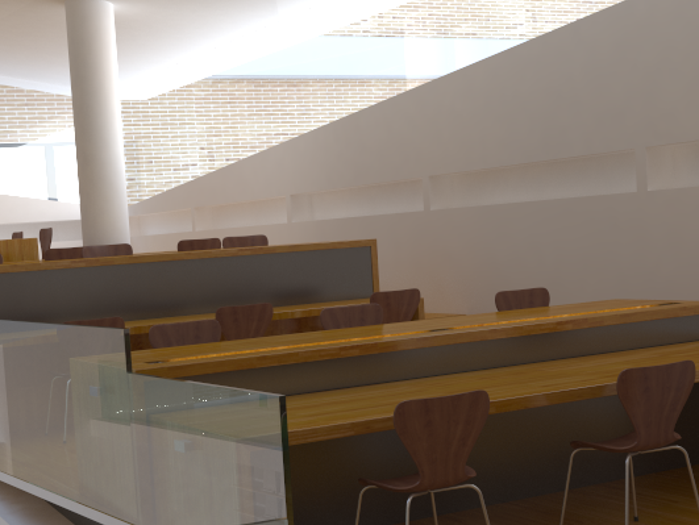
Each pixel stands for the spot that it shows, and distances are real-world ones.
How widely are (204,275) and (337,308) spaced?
1709 mm

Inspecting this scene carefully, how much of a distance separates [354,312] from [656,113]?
2258 millimetres

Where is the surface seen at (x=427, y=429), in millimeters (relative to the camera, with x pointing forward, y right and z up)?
(3888, 256, -554)

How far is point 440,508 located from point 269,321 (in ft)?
7.63

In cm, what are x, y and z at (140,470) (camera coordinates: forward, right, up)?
(435, -79, -79)

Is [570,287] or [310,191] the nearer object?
[570,287]

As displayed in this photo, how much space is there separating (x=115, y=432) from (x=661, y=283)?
12.6 feet

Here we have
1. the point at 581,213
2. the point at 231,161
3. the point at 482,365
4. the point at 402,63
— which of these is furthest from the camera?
the point at 231,161

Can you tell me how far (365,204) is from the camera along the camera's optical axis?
10.3 metres

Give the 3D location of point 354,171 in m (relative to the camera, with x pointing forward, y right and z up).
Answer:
(9.95, 0.04, 0.76)

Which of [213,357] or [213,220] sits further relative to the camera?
[213,220]

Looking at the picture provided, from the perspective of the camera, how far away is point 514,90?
8.17 metres

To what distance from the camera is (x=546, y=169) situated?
8.26m

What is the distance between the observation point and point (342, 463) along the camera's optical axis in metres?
4.84

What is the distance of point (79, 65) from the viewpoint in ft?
33.4

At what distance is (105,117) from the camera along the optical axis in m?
10.2

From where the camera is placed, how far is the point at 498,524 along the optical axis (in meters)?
4.90

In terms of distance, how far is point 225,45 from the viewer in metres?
11.9

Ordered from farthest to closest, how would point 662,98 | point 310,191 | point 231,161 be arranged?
point 231,161 → point 310,191 → point 662,98

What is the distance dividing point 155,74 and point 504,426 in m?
9.24

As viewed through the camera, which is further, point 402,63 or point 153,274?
point 402,63

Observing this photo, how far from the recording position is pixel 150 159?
46.2 feet

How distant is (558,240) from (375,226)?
2191mm
